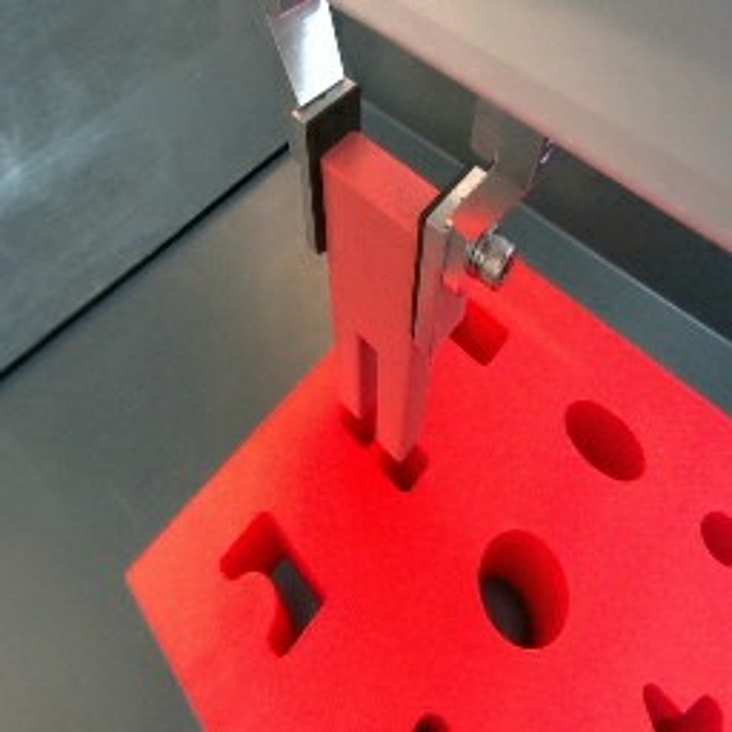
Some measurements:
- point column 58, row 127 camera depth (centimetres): 30.8
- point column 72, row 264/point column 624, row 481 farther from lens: point column 72, row 264
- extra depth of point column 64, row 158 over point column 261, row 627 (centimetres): 13.6
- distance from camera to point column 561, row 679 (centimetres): 16.2
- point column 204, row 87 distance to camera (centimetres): 35.6
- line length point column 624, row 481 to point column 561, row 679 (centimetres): 7.2
